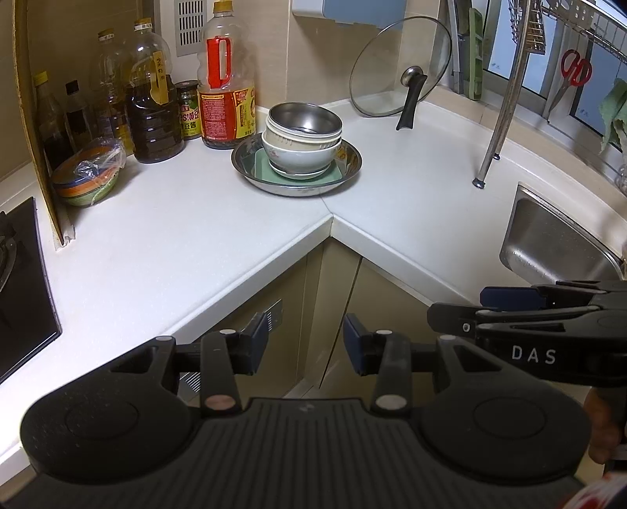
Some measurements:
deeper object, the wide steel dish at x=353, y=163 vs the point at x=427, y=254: The wide steel dish at x=353, y=163
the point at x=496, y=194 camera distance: 51.1cm
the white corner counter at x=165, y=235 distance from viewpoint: 36.5cm
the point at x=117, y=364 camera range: 7.0cm
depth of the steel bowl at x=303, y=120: 45.1cm
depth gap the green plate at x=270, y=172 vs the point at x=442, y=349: 39.2cm
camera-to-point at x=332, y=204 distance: 43.0cm
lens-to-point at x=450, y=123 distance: 72.7cm
